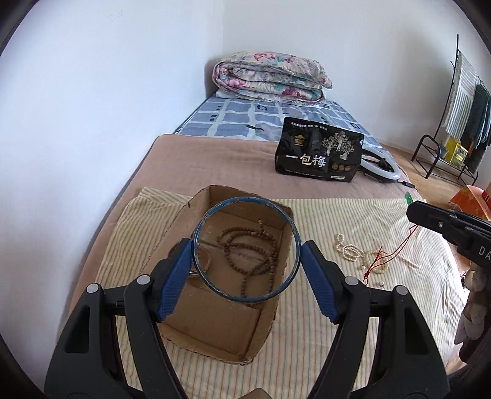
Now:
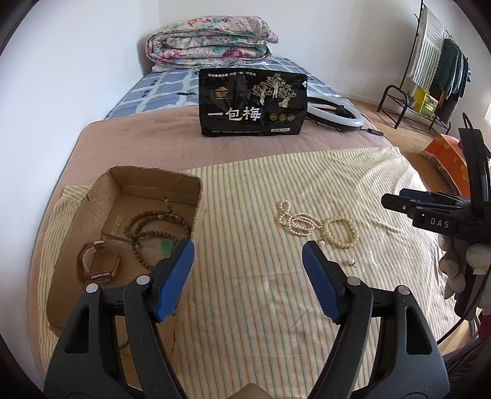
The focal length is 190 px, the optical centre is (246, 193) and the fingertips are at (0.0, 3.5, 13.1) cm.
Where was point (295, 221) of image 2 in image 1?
[347, 250]
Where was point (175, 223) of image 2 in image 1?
[264, 239]
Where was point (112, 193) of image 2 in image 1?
[204, 205]
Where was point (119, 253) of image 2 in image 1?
[211, 256]
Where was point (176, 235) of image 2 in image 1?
[264, 249]
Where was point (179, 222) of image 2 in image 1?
[268, 240]
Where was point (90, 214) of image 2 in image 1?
[187, 219]
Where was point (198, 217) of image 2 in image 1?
[285, 238]
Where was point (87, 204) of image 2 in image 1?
[186, 210]
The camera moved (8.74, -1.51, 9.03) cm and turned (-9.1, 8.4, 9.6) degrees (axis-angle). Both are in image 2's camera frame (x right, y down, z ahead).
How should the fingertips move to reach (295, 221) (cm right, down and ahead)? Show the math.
Match in image 1: (347, 250)
Lens distortion: too large to triangulate
Depth ≈ 27.7 cm
Right of the camera ≈ 7.4 cm
Down from the camera ≈ 4.3 cm
From the fingertips = (right, down, depth) − fingertips = (7.4, 4.3, 27.7) − (0.0, 3.5, 13.1) = (7.4, 0.8, 14.6) cm
Between the fingers? no
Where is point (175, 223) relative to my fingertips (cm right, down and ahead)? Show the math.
Match in image 1: (264, 239)
Lens distortion: small
Without the rotation = (264, 239) rotated by (9.1, -8.4, -9.6) degrees = (241, 207)
Disparity in x = 241 − 175 = 66 px
Pixels from centre = 241 − 246 = -5 px
Depth = (focal length × move right − pixels from centre × move ahead) / disparity = (190 × 8.74 − (-5) × 9.03) / 66 = (1660.6 − (-45.15)) / 66 = 1705.75 / 66 = 25.8 cm
Right of the camera ≈ -10.3 cm
Down from the camera ≈ 4.3 cm
From the fingertips = (right, down, depth) − fingertips = (-10.3, 4.3, 25.8) − (0.0, 3.5, 13.1) = (-10.3, 0.8, 12.7) cm
Between the fingers? no
